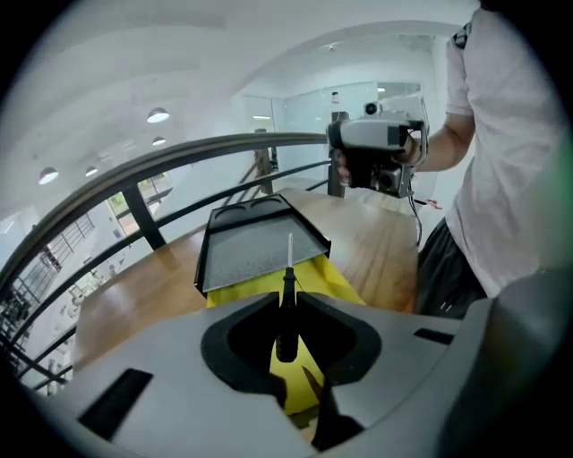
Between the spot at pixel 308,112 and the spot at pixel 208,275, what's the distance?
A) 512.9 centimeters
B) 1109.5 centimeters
A
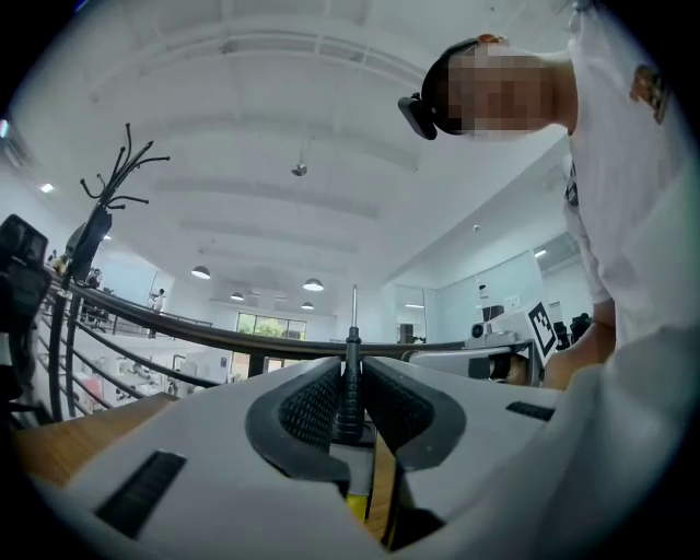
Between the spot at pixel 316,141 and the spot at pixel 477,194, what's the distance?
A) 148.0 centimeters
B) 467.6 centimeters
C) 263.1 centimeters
C
